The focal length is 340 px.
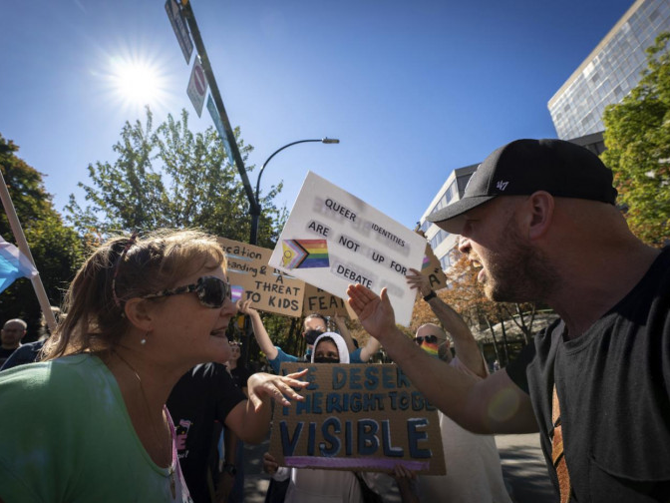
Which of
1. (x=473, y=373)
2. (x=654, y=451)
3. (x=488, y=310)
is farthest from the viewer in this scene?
(x=488, y=310)

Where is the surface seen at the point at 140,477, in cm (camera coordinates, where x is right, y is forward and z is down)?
(-68, 120, 79)

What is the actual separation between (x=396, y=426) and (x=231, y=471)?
196 centimetres

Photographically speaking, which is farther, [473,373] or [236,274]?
[236,274]

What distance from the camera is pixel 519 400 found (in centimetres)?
183

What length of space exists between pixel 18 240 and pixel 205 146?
12.7 metres

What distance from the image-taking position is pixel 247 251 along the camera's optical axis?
559 cm

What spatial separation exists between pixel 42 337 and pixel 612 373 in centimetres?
531

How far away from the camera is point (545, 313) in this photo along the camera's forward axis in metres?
28.3

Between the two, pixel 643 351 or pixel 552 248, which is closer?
pixel 643 351

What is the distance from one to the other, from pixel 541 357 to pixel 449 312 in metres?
1.50

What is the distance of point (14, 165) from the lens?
88.2 ft

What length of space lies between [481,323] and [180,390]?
3681 centimetres

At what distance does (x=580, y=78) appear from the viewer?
6482 centimetres

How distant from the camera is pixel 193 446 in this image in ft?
8.36

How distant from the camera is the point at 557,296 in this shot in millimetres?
1506

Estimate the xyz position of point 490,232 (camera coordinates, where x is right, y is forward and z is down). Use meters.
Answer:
(0.74, 1.65, -0.09)

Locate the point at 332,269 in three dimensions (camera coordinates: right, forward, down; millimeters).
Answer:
(-26, 3643, 195)

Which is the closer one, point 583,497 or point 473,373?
point 583,497

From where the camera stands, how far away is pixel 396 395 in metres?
3.16

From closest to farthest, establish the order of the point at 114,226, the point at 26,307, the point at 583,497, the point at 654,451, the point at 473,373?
1. the point at 654,451
2. the point at 583,497
3. the point at 473,373
4. the point at 114,226
5. the point at 26,307

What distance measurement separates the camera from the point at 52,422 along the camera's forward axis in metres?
0.98

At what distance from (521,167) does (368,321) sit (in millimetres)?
1227
